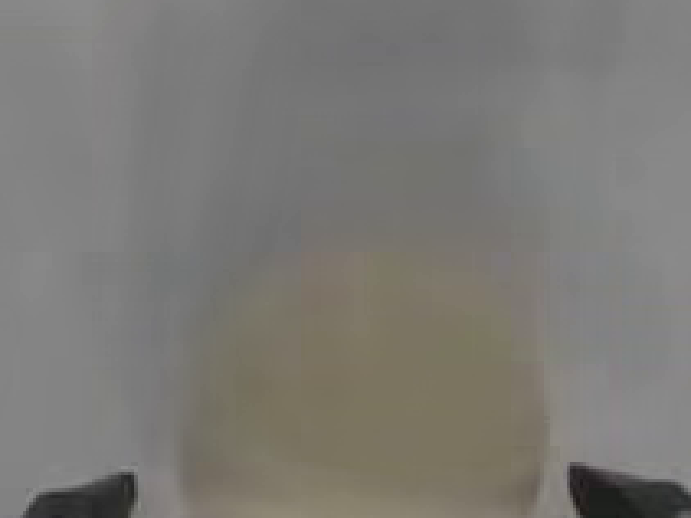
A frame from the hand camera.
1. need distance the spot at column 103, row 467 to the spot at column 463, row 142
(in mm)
108
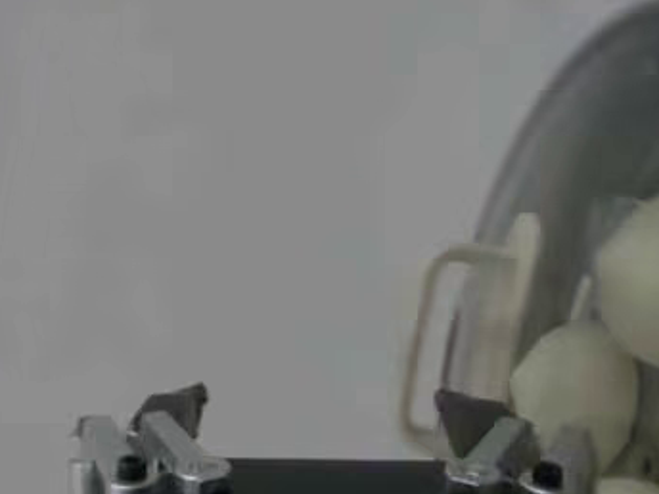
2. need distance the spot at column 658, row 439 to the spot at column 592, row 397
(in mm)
33
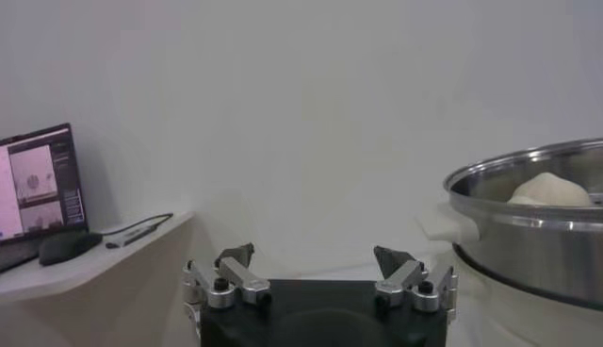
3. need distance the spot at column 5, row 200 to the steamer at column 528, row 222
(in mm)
1001
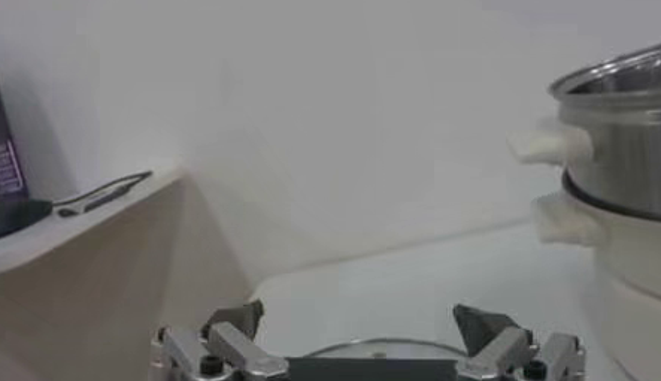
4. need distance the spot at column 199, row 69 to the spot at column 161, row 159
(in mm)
156
